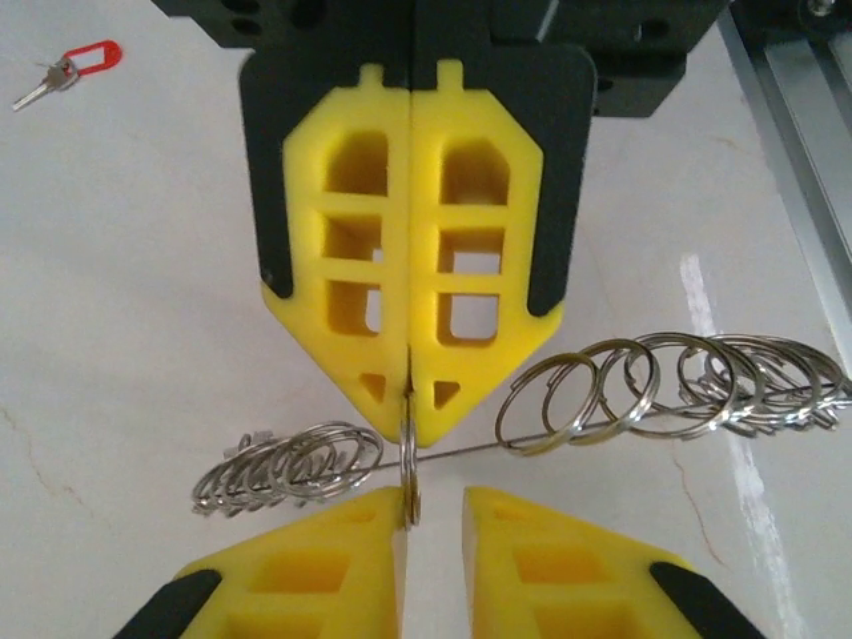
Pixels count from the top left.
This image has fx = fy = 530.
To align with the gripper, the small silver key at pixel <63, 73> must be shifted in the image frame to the right.
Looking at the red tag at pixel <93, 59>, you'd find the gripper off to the right in this shot.
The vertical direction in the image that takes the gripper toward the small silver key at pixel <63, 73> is up.
